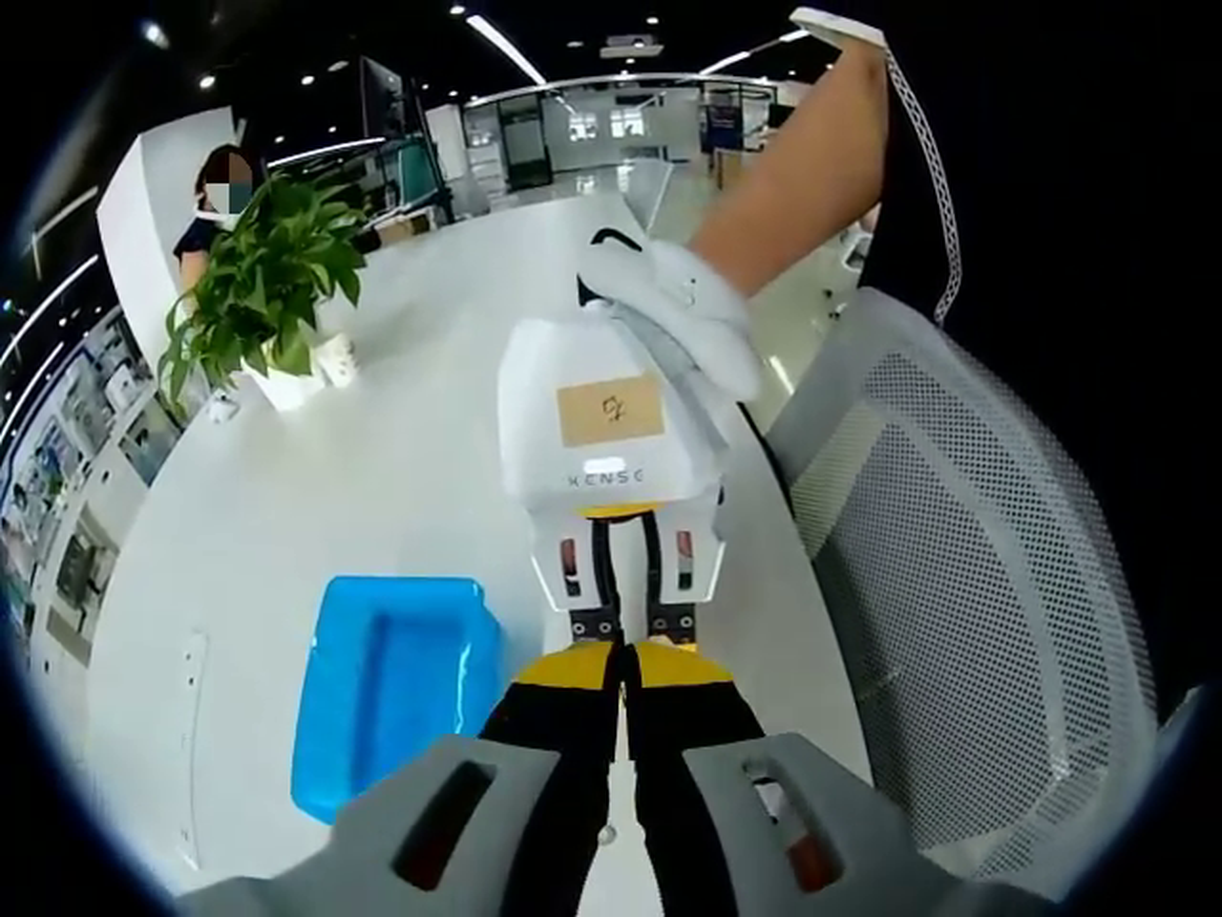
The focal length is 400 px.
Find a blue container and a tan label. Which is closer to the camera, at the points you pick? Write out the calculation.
Blue container: pixel (405, 658), depth ≈ 22.5 cm
Tan label: pixel (621, 409), depth ≈ 10.7 cm
Comparison: 10.7 < 22.5
Closer to the camera: tan label
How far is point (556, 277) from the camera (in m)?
0.665
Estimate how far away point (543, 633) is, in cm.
23.9
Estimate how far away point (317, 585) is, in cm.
26.9
